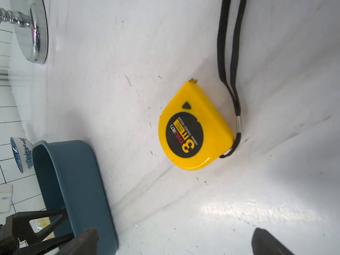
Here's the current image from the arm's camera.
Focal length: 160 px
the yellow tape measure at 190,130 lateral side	Right
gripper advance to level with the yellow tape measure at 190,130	5.6 cm
